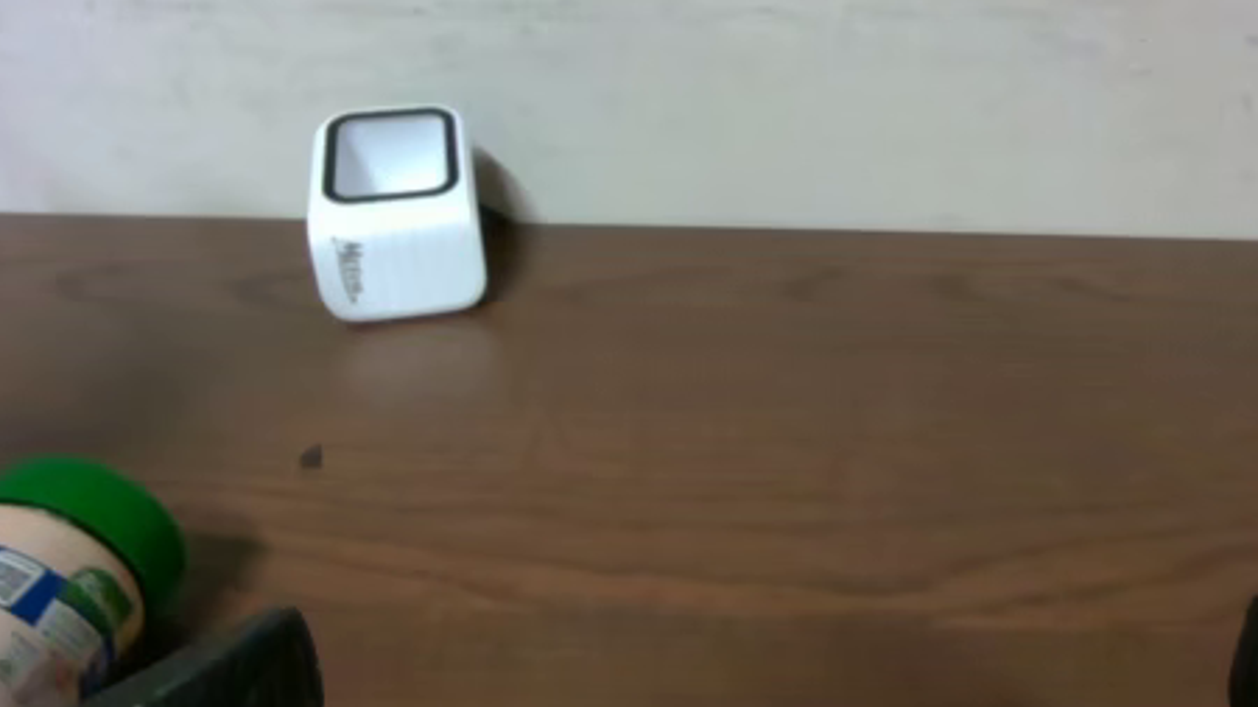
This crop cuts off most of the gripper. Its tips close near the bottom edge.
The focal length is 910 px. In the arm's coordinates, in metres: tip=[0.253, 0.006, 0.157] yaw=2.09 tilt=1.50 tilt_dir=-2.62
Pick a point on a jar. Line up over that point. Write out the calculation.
Jar: pixel (23, 585)
Going straight down, the gripper lands: below the image
Error right in the image ~ -0.206 m
Error up in the image ~ 0.117 m
Image right, in the arm's axes = (cos(yaw), sin(yaw)) = (cos(2.09), sin(2.09)) = (-0.496, 0.868)
Image up, in the arm's axes = (-sin(yaw), cos(yaw)) = (-0.868, -0.496)
Move = error right * image right + error up * image up = -0.206 * (-0.496, 0.868) + 0.117 * (-0.868, -0.496) = (0.001, -0.237) m
New position = tip + move = (0.253, 0.006) + (0.001, -0.237) = (0.254, -0.231) m
Distance to move = sqrt(0.001**2 + (-0.237)**2) = 0.237 m
Lined up before the move (within 0.02 m)? 0.237 >= 0.02, so no
